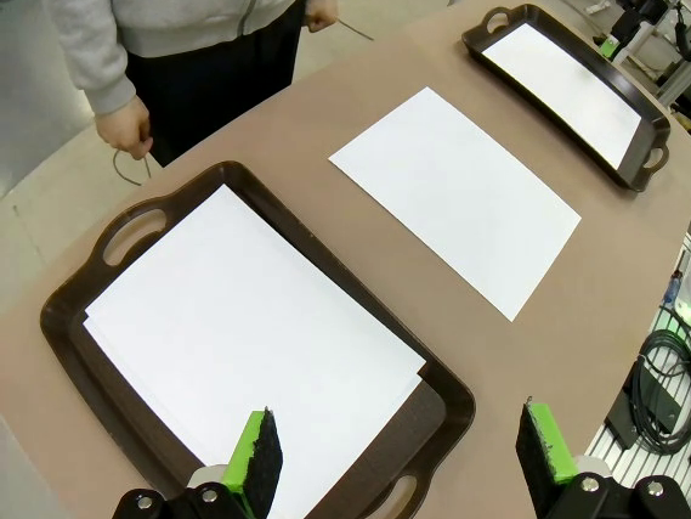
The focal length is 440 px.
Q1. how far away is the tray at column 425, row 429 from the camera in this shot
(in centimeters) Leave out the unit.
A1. 43.0

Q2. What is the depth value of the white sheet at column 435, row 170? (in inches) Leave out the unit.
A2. 21.8

